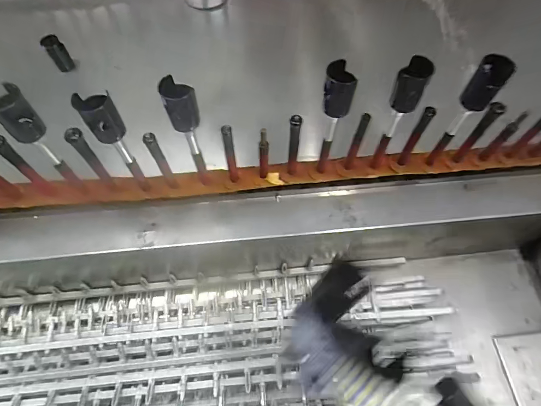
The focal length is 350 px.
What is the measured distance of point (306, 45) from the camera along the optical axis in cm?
98.8

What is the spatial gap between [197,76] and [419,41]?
61.7cm

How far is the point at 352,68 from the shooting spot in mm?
958

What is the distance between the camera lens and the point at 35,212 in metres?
0.619

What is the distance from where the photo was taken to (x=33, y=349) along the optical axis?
2.065 feet

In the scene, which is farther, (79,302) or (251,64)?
(251,64)

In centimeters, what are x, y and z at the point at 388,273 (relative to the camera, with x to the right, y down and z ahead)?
(25.0, 14.9, 74.6)

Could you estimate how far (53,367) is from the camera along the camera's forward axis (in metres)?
0.619

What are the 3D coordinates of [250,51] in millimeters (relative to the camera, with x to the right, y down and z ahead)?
(-58, -440, 1021)

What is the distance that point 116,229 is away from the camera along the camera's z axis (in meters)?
0.625

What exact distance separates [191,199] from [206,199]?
2.6cm

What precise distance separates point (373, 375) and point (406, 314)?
1.286 ft

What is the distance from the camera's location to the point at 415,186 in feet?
2.131

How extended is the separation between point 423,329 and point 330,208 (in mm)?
300

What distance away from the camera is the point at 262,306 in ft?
2.218

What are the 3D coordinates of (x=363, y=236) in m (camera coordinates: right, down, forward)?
(0.197, 0.070, 0.740)

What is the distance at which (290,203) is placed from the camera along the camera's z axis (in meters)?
0.652

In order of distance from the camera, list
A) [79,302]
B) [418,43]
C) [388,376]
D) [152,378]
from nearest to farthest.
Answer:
[388,376] → [152,378] → [79,302] → [418,43]

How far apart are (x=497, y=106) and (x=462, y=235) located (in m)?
0.354

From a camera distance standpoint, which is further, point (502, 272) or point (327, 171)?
point (502, 272)

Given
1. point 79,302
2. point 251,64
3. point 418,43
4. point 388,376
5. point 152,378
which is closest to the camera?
point 388,376

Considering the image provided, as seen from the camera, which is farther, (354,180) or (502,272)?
(502,272)

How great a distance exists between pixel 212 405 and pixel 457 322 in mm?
493
